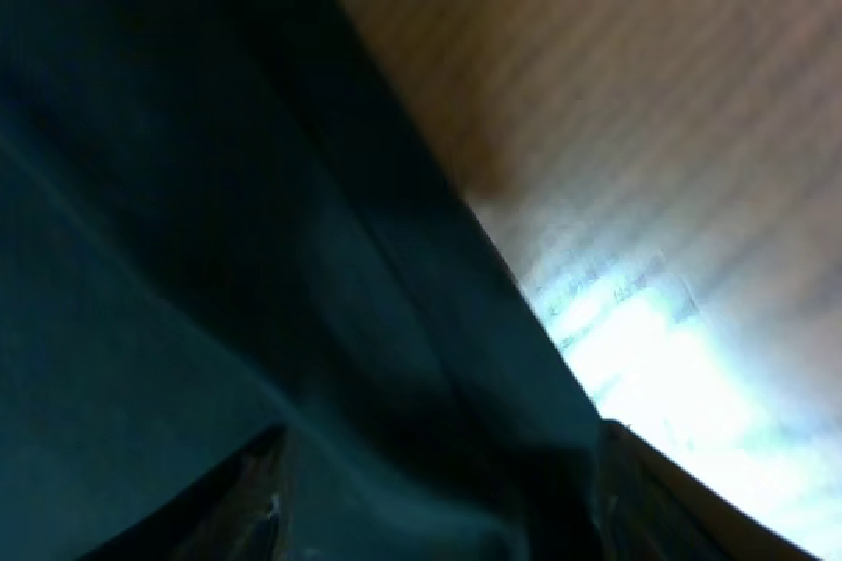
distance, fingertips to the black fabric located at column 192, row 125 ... 8.6 centimetres
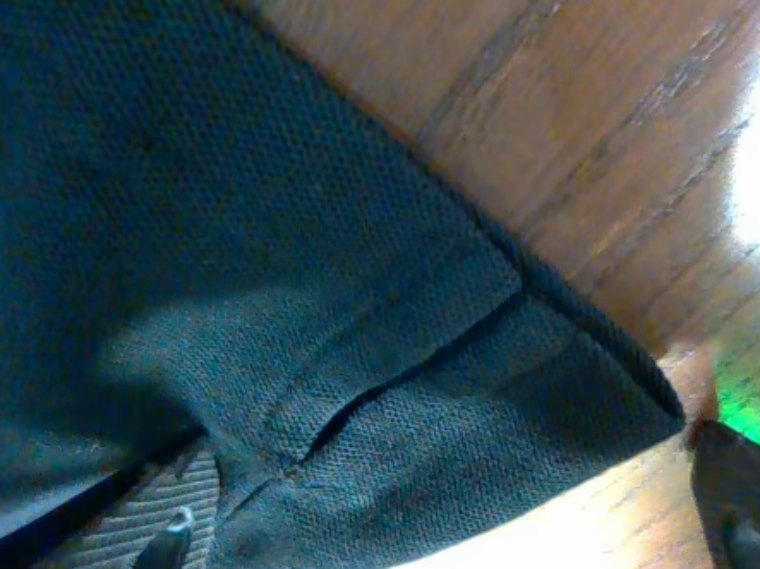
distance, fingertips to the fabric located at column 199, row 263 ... 5.4 centimetres
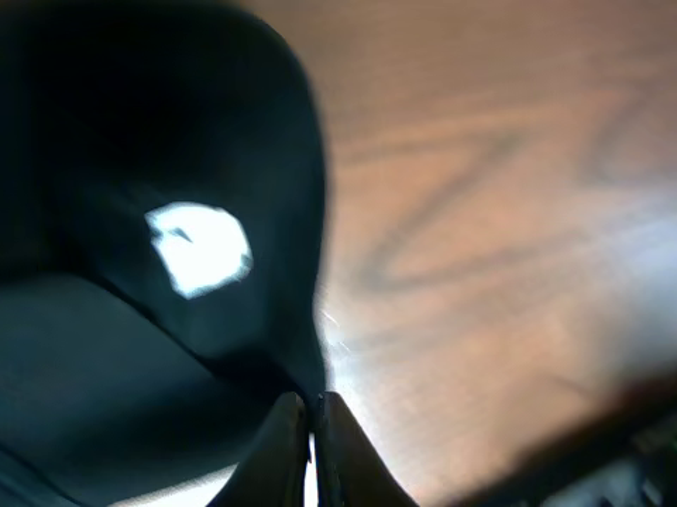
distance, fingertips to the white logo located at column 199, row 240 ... 10.5 centimetres
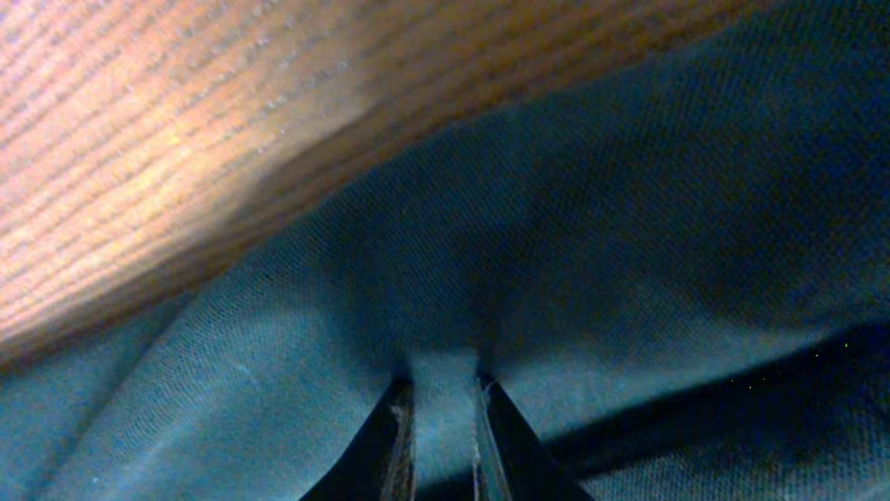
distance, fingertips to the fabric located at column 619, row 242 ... 5.1 centimetres
